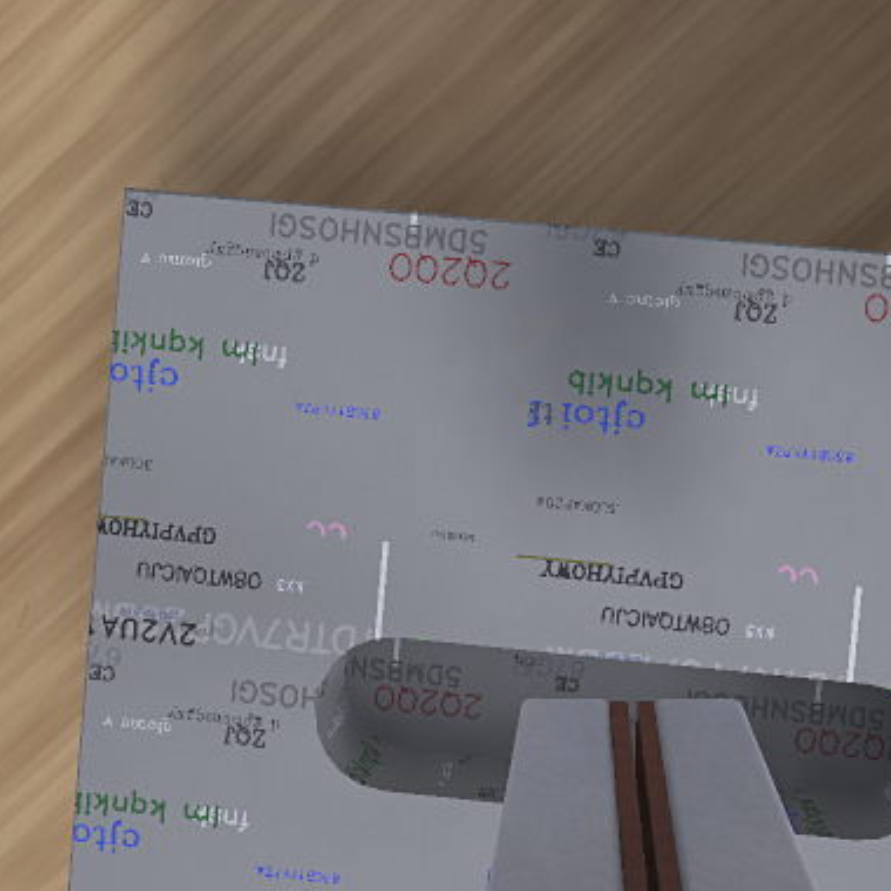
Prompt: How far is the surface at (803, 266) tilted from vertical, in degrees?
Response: ~90°

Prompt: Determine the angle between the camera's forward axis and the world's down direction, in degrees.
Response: ~8°

